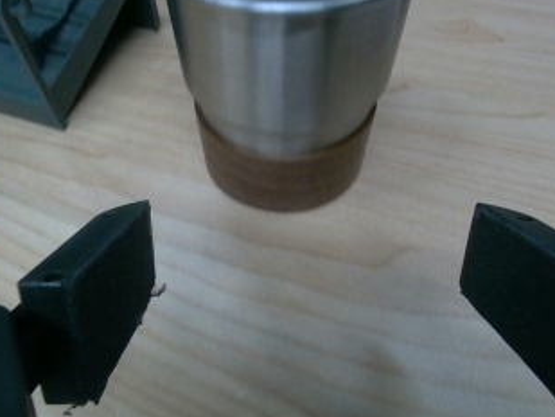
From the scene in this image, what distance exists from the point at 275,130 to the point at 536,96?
15.4 cm

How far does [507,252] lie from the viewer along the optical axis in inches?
3.06

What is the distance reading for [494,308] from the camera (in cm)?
8.2

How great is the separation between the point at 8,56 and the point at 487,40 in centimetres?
25.5

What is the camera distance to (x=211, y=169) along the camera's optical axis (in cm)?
15.8

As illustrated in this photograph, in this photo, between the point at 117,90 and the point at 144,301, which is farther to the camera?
the point at 117,90

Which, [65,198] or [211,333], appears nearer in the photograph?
[211,333]

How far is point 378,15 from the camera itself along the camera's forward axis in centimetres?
9.2

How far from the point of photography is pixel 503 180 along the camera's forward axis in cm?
16.4

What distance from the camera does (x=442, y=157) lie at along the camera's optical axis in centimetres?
17.1

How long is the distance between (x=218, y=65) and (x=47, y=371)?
79mm

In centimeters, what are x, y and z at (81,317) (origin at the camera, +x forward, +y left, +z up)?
(6.2, 3.1, -1.7)

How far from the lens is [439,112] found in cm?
18.9

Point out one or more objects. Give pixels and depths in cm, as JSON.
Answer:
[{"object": "steel cup", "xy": [290, 90], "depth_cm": 10.5}]

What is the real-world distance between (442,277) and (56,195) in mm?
154

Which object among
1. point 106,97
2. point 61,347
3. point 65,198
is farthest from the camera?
point 106,97

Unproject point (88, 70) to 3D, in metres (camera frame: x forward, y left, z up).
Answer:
(0.190, 0.094, 0.068)

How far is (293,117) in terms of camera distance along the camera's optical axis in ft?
0.37
